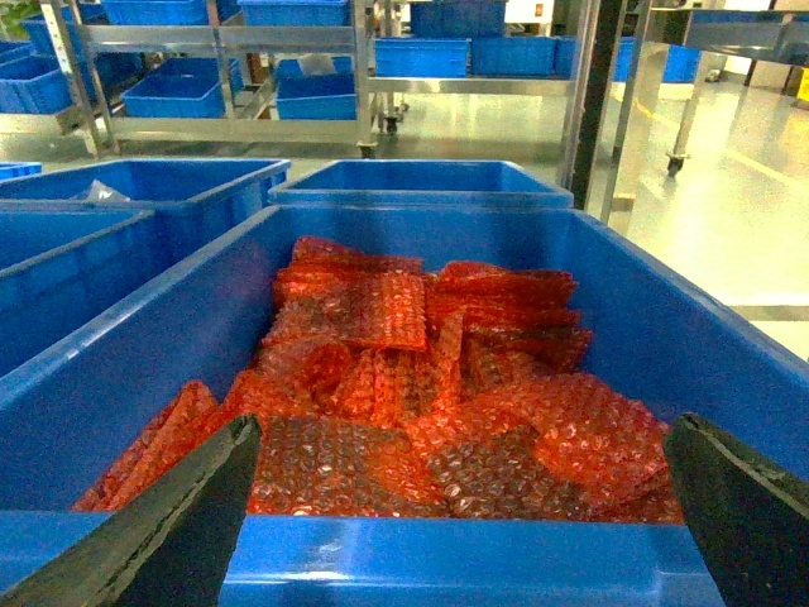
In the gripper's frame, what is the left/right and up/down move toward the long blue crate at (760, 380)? right by 0.152 meters, then down by 0.075 meters
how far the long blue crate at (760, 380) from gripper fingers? approx 0.205 meters
